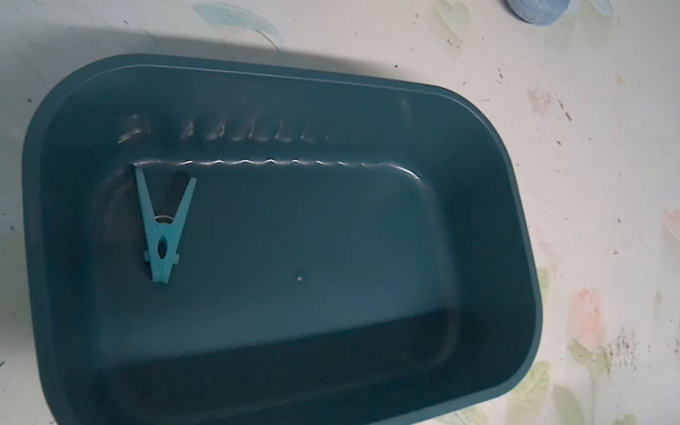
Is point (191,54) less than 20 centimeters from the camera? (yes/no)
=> No.
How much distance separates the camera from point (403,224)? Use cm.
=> The camera is 30.0 centimeters from point (403,224).
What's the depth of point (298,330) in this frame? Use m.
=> Approximately 0.250 meters.
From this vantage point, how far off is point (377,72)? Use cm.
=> Approximately 33.4 centimeters.
